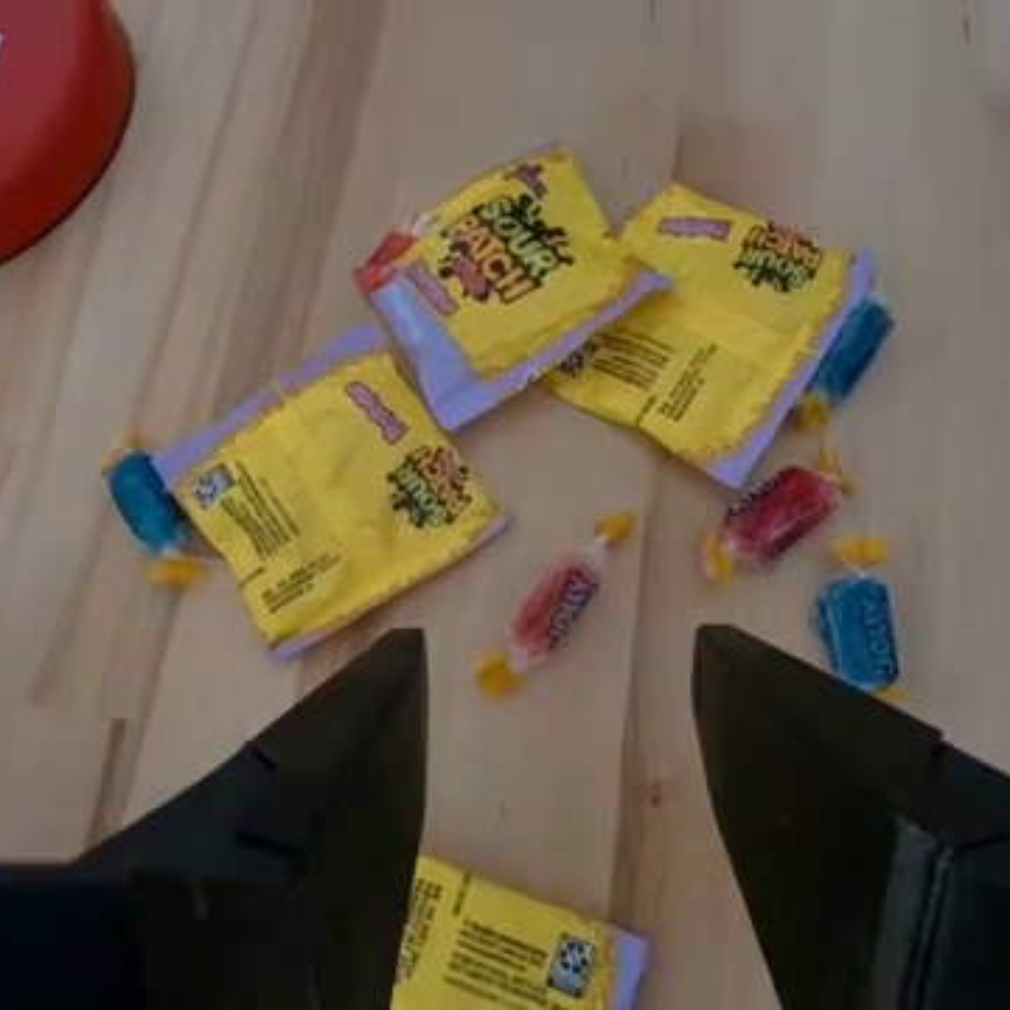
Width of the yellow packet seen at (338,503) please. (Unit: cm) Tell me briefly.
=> 7.1 cm
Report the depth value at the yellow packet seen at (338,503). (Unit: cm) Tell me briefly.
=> That's 26.2 cm.
